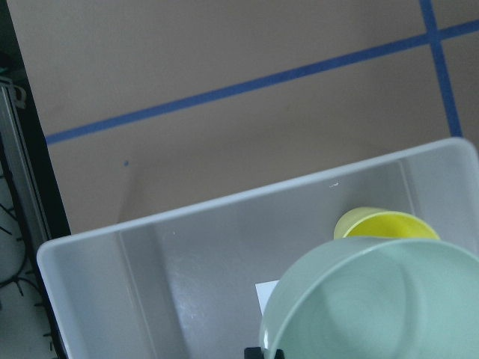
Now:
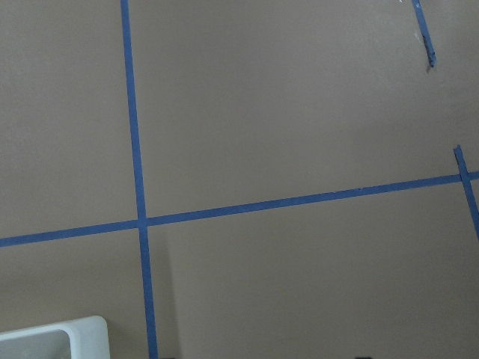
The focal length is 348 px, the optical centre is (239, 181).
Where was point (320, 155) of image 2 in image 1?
out of view
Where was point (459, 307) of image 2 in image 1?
out of view
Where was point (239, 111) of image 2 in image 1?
out of view
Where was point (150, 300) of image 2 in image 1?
[455, 129]
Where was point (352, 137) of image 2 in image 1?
out of view
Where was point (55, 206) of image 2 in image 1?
[319, 26]
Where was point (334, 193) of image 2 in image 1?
out of view
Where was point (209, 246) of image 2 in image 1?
out of view
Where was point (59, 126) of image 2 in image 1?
out of view
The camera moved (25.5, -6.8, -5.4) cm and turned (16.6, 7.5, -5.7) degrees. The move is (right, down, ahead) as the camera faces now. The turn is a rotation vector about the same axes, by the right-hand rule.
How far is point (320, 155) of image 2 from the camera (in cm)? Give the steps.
Same point in image 1: out of view, so can't triangulate
Depth by eye ~ 43.2 cm
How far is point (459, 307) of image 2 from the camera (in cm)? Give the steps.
Same point in image 1: out of view, so can't triangulate
Depth by eye ~ 40.0 cm
